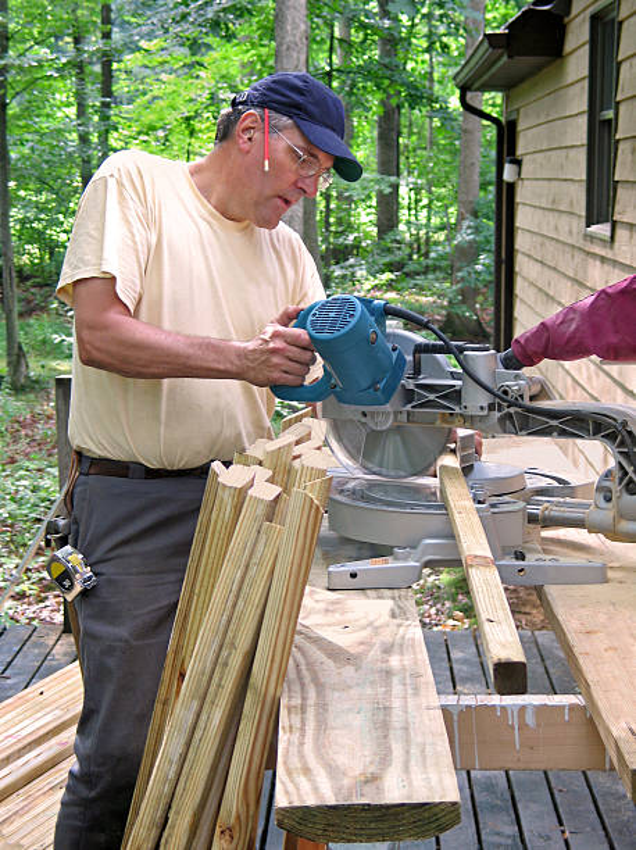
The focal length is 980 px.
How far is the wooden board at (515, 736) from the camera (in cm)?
183.1
